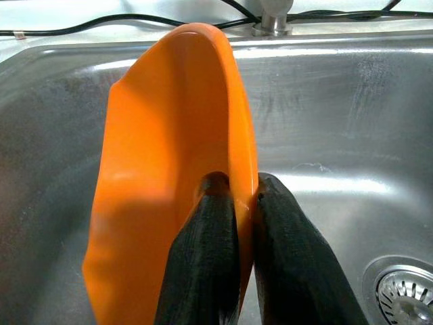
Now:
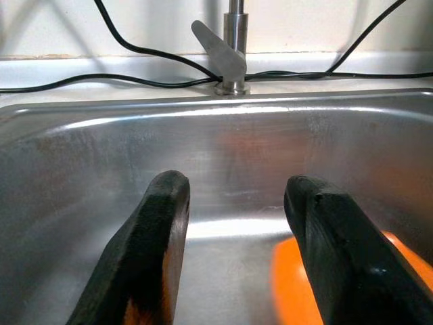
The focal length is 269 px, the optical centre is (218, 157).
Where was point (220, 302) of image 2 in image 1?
hidden
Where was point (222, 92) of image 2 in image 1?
[261, 33]
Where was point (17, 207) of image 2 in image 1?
[49, 150]
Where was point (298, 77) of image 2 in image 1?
[348, 18]
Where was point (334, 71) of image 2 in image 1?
[392, 9]
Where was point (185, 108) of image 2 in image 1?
hidden
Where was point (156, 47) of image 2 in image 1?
out of view
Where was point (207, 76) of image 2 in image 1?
[244, 17]
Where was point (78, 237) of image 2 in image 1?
hidden
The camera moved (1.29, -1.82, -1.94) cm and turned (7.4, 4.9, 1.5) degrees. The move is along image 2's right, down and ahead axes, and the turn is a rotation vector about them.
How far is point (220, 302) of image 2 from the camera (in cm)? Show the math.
Same point in image 1: hidden, so can't triangulate
Depth by eye ~ 29.6 cm
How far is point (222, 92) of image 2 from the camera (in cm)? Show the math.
Same point in image 1: (261, 33)
Lens distortion: small
With the camera's turn undone = (261, 33) rotated by (-7.4, -4.9, -1.5) degrees = (234, 73)
Shift in y = 73 - 92 = -19 px
Pixels from centre = 73 - 157 = -84 px
Depth = (focal length * move down - pixels from centre * move ahead) / shift = (269 * (-1.82) - (-84) * (-1.94)) / (-19) = (-489.58 - 162.96) / (-19) = -652.54 / (-19) = 34.3 cm
